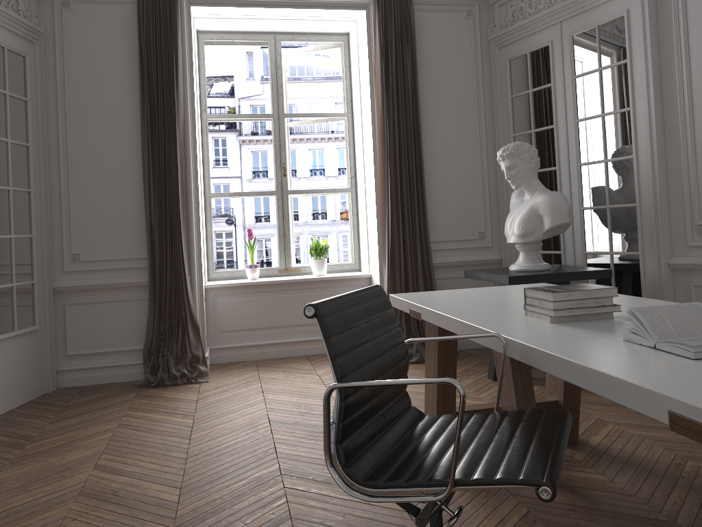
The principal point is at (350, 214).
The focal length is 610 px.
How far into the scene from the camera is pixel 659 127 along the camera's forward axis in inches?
158

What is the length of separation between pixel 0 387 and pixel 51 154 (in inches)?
69.6

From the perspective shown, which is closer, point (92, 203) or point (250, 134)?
point (92, 203)

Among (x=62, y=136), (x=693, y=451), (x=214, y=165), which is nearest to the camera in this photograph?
(x=693, y=451)

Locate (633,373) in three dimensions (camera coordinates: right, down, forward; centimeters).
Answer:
(63, 35, 135)

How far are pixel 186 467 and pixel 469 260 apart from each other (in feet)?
10.3

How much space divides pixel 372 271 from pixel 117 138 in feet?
7.95

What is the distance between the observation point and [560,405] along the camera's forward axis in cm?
295

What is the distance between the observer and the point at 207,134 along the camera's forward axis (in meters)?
5.63

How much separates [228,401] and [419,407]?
129cm

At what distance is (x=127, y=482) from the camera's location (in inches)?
109

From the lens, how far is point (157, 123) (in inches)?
190

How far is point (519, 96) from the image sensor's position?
16.9 ft

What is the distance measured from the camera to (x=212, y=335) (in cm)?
527

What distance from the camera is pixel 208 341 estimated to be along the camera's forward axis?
5260 millimetres

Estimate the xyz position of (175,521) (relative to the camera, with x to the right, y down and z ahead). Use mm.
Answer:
(-687, 1198, 2367)

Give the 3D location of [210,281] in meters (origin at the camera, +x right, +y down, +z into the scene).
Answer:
(-1.29, 0.62, 5.55)

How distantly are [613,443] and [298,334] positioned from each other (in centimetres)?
303

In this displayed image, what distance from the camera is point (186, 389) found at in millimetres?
4419

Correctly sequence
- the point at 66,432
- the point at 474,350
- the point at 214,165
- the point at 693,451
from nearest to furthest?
the point at 693,451 < the point at 66,432 < the point at 474,350 < the point at 214,165

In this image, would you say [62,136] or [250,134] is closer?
[62,136]

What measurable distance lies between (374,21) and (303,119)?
12.0 ft

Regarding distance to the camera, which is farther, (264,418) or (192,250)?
(192,250)
